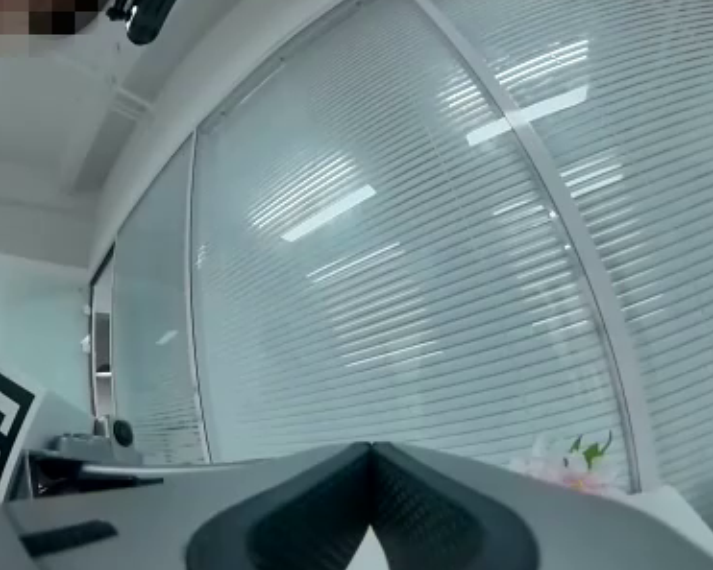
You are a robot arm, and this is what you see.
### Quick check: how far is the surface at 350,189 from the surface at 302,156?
around 8.7 in

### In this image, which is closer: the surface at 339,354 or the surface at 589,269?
the surface at 589,269

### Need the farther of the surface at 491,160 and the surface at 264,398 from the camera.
the surface at 264,398

